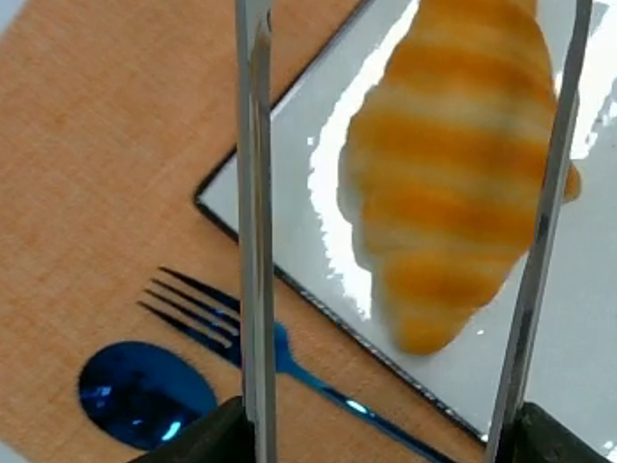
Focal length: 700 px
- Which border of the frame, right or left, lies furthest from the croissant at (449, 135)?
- left
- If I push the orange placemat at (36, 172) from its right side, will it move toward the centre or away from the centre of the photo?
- away from the centre
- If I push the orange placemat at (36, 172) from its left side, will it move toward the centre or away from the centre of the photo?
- toward the centre
